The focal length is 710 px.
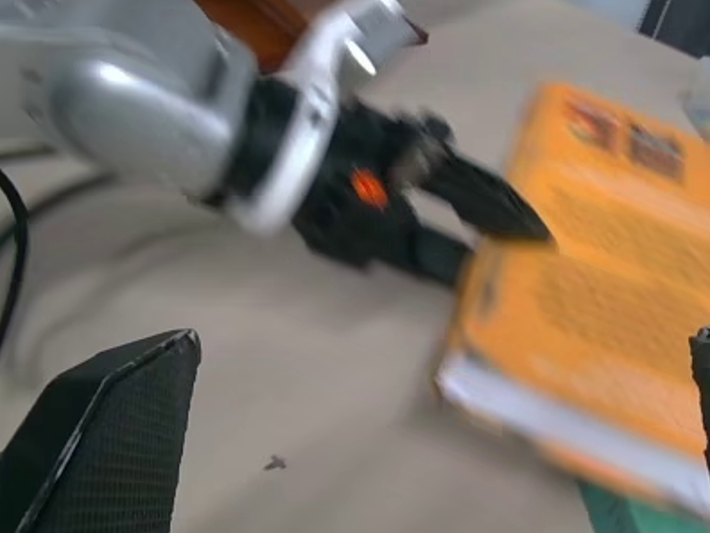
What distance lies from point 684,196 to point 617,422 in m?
0.152

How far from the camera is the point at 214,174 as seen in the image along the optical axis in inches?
9.62

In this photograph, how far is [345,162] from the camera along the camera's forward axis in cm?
26.0

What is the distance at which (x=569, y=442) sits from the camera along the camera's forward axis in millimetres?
244

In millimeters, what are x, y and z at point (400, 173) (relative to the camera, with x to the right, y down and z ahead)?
(17, -35, 268)

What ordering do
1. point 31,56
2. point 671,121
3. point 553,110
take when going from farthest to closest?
point 671,121 > point 553,110 > point 31,56

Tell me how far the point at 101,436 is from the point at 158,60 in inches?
6.99

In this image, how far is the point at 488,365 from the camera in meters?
0.251

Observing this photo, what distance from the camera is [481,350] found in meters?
0.254

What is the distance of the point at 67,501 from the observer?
0.210ft

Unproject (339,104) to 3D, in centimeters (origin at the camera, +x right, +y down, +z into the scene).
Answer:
(-0.5, -6.0, 26.5)

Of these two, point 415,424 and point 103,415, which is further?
point 415,424

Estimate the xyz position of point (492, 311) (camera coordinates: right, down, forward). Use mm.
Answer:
(52, 17, 267)

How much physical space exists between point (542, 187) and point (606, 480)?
137mm

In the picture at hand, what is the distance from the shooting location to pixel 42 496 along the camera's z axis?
62mm

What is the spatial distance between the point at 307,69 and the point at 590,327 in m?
0.146

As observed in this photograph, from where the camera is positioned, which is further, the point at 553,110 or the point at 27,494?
the point at 553,110

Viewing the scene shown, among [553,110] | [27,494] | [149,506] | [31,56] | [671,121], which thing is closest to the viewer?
[27,494]

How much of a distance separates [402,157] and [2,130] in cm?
13.6

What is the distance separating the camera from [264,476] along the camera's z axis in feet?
0.899

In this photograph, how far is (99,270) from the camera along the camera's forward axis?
340 mm

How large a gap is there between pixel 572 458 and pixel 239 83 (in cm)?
17.5

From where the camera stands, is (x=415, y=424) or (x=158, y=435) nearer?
(x=158, y=435)
